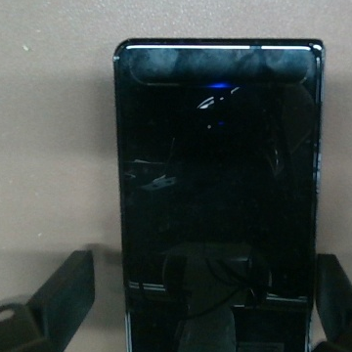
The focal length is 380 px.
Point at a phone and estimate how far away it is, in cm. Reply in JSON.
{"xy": [219, 201], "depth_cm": 12.7}
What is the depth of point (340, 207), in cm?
14.5
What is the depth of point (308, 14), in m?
0.13
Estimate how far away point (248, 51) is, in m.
0.12
